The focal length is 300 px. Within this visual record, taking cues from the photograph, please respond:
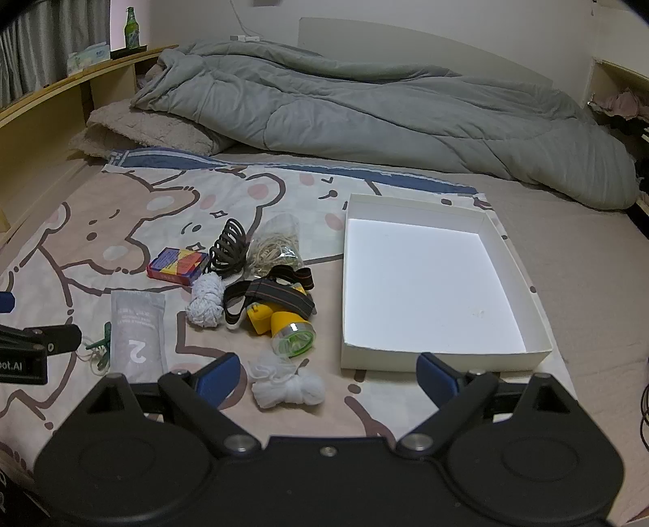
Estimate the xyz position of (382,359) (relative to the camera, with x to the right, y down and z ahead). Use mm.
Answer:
(55, 81, 309)

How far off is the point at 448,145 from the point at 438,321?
57.7cm

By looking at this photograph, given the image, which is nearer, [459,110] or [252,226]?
[252,226]

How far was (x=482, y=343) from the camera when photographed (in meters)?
0.362

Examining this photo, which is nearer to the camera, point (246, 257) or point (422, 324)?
point (422, 324)

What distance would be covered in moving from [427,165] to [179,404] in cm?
81.7

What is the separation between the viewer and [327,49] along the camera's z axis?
0.954 meters

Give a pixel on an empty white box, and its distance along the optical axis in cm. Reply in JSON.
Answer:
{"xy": [430, 284], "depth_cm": 43.7}

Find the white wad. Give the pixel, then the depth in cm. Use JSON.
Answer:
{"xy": [288, 385], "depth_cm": 28.3}

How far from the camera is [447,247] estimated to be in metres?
0.504

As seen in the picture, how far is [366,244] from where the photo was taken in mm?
494

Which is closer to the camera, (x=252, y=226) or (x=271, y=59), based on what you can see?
(x=252, y=226)

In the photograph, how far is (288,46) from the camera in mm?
904

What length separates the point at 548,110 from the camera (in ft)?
2.691

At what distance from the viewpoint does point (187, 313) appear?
0.341m

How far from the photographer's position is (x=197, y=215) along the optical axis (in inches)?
20.80

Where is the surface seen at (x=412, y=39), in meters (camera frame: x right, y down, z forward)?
(0.328, -0.973, 0.890)

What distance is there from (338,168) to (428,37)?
2.736ft

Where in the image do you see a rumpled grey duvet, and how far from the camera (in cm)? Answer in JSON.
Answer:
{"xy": [365, 114], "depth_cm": 72.7}

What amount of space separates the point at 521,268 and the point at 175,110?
0.869 metres
